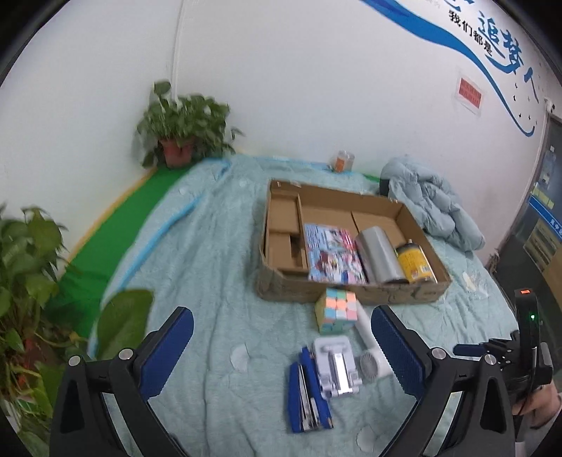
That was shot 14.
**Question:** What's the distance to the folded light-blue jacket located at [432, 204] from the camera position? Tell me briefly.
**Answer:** I'd estimate 70.0 centimeters.

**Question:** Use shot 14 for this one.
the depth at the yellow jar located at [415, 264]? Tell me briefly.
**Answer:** About 44.0 centimeters.

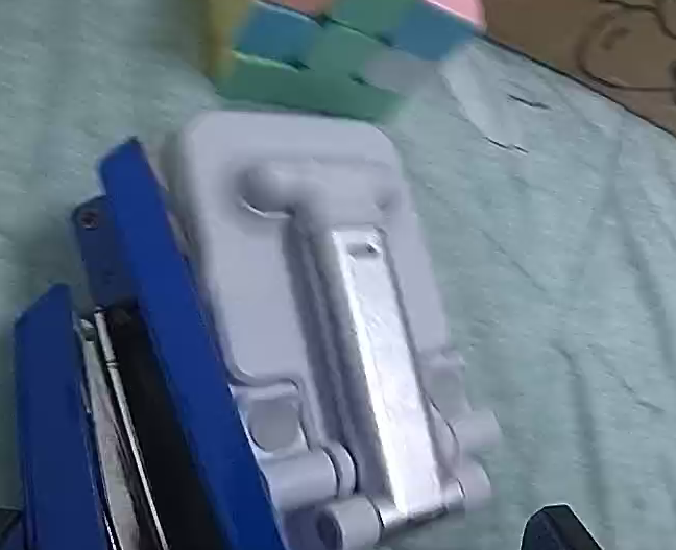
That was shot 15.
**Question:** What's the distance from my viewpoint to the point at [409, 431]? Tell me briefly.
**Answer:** The depth is 13.8 centimeters.

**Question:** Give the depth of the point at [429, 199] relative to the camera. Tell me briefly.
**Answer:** About 21.3 centimeters from the camera.

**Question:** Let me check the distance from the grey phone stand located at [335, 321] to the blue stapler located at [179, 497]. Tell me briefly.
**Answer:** Around 5.4 centimeters.

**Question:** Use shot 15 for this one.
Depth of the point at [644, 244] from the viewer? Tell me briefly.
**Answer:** Roughly 28.0 centimeters from the viewpoint.

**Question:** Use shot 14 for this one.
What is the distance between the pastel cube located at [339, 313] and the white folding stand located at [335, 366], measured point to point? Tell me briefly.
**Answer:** Somewhere around 9.5 centimeters.

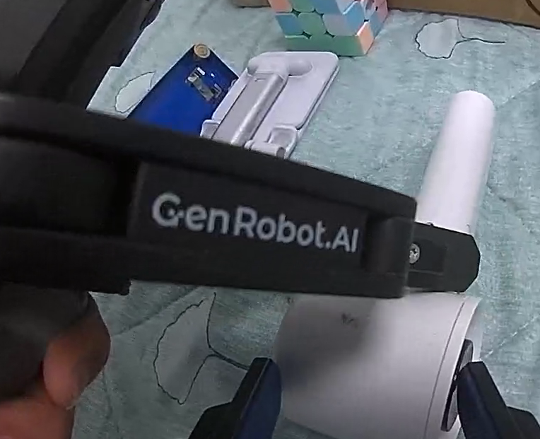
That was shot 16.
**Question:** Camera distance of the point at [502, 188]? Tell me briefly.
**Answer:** It's 16.5 centimeters away.

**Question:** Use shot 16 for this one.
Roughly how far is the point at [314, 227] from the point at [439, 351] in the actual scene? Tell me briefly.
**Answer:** Roughly 5.6 centimeters in a straight line.

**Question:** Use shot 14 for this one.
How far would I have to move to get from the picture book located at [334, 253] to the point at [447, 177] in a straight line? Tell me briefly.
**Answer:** I get 141.5 centimeters.

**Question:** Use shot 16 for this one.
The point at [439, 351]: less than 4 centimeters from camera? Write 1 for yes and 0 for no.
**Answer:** 0

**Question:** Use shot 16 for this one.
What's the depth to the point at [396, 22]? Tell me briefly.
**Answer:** Close to 25.5 centimeters.

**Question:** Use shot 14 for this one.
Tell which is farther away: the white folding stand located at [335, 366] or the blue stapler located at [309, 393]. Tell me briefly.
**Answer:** The white folding stand.

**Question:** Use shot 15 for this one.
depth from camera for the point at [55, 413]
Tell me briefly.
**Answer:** Roughly 10.9 centimeters from the viewpoint.

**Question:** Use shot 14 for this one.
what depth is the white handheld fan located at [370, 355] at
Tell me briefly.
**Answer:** Its depth is about 31.7 centimeters.

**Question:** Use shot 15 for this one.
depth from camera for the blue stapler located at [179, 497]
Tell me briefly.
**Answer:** I'd say 10.9 centimeters.

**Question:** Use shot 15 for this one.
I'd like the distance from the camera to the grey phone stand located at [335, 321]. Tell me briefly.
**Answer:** Its depth is about 14.4 centimeters.

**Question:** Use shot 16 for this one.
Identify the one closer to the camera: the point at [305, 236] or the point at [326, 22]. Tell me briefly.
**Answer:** The point at [305, 236], by the look of it.

